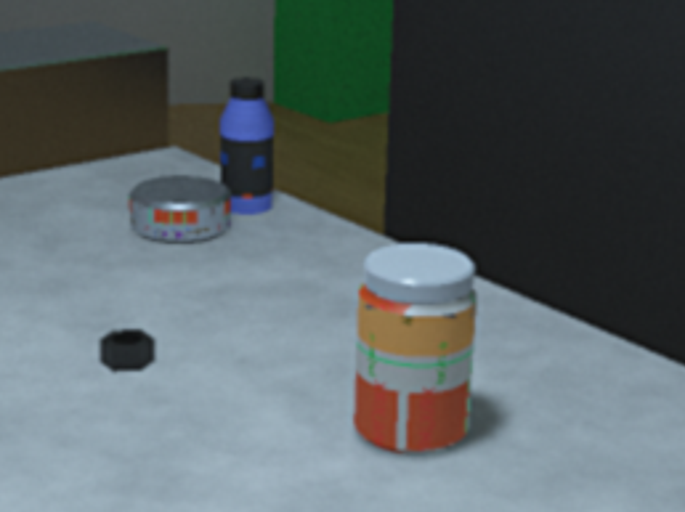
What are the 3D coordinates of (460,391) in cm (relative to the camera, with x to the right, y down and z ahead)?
(7.1, 8.1, 88.0)

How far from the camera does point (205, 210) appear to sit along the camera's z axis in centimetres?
121.2

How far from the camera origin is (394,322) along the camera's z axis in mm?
854

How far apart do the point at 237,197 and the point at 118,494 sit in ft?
1.62

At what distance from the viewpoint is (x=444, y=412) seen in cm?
87.6

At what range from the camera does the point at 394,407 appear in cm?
87.2

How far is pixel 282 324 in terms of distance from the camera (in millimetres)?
1067

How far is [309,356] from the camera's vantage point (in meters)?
1.02

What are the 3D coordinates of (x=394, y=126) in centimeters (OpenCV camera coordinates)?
(5.9, -14.7, 166.5)

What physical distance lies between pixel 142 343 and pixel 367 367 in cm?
18.6

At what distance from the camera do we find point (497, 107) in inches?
60.23

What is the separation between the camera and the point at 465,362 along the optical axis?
0.88 metres

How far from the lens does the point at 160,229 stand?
121.1 cm

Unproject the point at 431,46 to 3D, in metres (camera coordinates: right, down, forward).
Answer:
(0.096, -0.226, 1.590)
